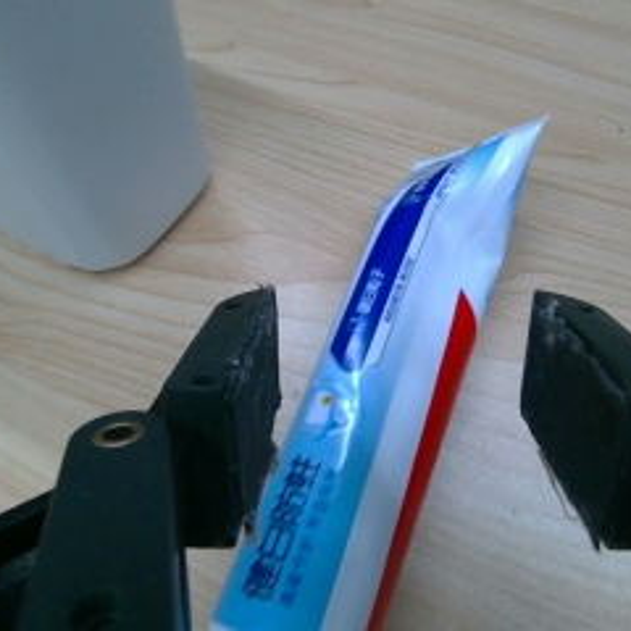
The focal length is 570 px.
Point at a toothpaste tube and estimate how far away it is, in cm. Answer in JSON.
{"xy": [322, 556], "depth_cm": 12.4}
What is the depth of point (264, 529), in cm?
12.7
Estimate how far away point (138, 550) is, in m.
0.053
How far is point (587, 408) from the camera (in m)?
0.083
